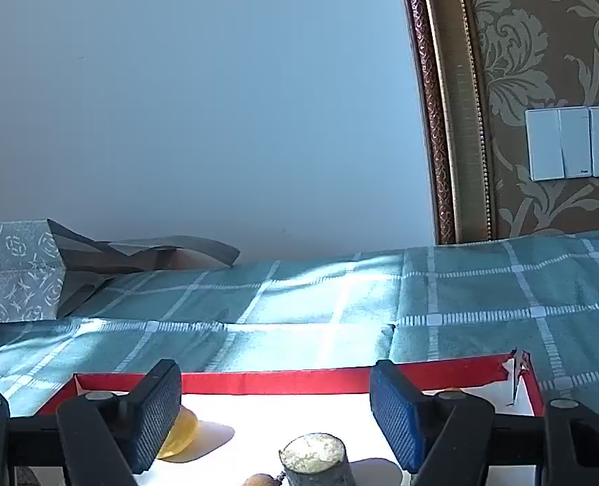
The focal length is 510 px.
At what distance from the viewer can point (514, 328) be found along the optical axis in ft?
1.269

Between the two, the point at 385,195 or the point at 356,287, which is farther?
the point at 385,195

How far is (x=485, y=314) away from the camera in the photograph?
1.369 feet

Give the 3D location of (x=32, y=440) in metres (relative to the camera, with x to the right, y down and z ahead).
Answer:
(-0.048, 0.036, 0.079)

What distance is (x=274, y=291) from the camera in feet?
1.769

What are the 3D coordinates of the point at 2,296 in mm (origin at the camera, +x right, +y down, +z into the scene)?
(-356, 64, 542)

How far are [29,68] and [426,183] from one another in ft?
2.300

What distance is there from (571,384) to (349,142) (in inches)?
18.85

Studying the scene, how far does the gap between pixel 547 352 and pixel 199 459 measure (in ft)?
0.840

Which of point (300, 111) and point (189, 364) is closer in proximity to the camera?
point (189, 364)

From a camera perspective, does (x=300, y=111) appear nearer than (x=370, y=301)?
No

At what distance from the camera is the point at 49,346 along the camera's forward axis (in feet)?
1.591

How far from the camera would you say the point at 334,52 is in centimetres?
67.1

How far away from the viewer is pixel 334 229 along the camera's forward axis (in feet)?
2.463

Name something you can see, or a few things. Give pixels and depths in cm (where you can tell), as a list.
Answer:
- grey cut cylinder (319, 469): 23.2 cm
- tray (281, 382): 32.6 cm
- yellow slice (182, 425)

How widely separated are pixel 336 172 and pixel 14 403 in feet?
1.684

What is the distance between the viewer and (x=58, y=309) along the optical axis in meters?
0.525

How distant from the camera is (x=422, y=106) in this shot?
0.602 meters
